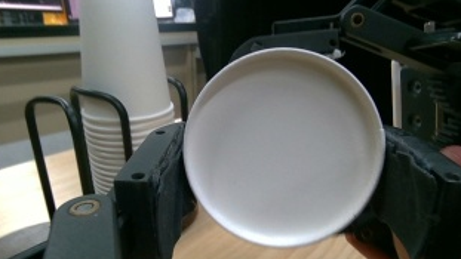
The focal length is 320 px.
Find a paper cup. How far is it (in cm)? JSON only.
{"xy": [283, 145], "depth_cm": 9.2}
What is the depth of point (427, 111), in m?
0.163
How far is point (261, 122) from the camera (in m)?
0.093
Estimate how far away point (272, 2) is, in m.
1.258
